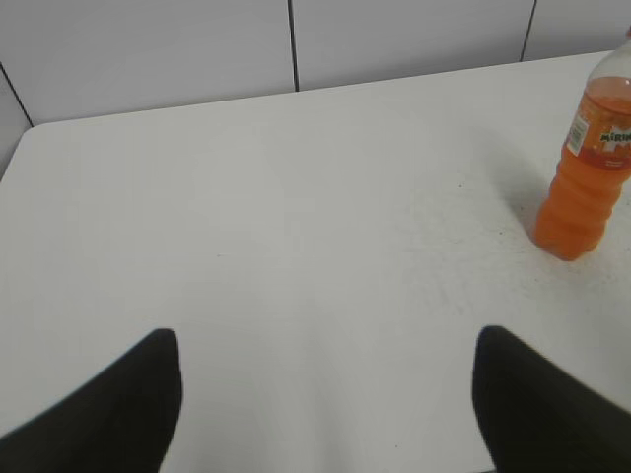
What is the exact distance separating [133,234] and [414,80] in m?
0.464

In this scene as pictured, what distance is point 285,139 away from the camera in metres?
0.637

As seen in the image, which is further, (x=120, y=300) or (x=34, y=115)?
(x=34, y=115)

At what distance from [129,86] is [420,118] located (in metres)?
0.408

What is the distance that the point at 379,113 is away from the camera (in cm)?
67.2

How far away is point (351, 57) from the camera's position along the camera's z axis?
2.362 feet

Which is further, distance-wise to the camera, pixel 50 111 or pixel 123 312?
pixel 50 111

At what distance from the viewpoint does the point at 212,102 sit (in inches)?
28.31

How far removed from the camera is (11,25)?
0.608 metres

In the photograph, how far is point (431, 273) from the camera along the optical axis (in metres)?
0.462

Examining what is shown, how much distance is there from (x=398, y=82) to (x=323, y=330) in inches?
17.76

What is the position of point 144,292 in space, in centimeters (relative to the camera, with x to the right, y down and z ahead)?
(-16.2, 6.8, 46.1)

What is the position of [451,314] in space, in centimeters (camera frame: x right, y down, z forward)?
(11.9, 8.3, 42.7)

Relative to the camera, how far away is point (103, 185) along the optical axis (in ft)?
1.912

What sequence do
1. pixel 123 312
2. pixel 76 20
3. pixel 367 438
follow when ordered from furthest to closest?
pixel 76 20
pixel 123 312
pixel 367 438

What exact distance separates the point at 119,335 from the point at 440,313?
282 mm

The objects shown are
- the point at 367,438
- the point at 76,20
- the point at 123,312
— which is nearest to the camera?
the point at 367,438

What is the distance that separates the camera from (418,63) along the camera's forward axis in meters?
0.747

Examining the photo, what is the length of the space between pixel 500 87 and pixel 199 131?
0.434 metres

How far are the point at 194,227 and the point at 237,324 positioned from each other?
0.460 ft

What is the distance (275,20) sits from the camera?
2.176 ft

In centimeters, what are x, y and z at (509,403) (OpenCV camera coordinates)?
(3.9, 3.7, 9.8)
